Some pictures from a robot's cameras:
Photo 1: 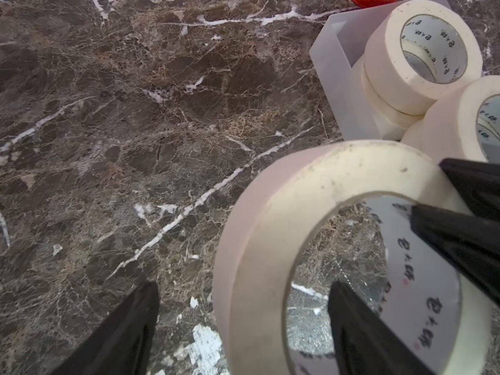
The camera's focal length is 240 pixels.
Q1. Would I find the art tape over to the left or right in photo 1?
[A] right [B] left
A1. [A] right

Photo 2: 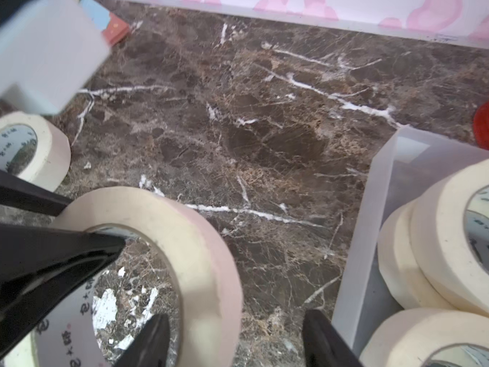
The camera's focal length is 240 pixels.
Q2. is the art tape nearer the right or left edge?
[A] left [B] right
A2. [B] right

